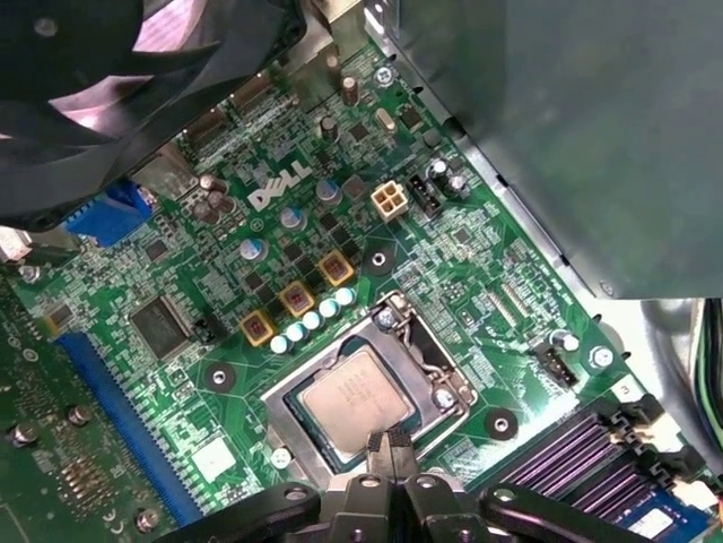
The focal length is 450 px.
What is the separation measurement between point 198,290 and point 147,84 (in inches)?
3.08

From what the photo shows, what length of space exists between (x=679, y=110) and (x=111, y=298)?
18.9cm

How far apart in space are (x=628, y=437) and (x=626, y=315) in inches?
1.91

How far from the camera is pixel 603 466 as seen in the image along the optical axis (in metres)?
0.156

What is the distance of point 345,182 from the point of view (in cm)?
16.8

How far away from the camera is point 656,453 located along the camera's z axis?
5.86 inches

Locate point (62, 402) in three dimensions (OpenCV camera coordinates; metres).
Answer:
(-0.099, 0.041, 0.146)

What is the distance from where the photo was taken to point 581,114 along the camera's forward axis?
4.32 inches

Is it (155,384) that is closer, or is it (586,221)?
(586,221)

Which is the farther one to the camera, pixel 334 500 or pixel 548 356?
pixel 548 356

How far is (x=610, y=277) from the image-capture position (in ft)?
0.500

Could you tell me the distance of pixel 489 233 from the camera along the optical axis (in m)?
0.169

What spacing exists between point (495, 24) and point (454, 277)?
85 mm

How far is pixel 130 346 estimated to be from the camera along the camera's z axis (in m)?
0.174

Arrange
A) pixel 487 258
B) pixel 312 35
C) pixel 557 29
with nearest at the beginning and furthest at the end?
pixel 557 29, pixel 312 35, pixel 487 258

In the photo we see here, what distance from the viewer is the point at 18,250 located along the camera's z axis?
152 mm

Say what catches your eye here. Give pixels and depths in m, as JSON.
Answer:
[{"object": "cpu", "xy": [353, 398], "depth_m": 0.162}, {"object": "black fan", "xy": [114, 68], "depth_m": 0.094}, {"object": "green motherboard", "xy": [227, 284], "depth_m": 0.174}]

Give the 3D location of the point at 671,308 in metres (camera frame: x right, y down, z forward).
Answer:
(0.119, 0.012, 0.170)
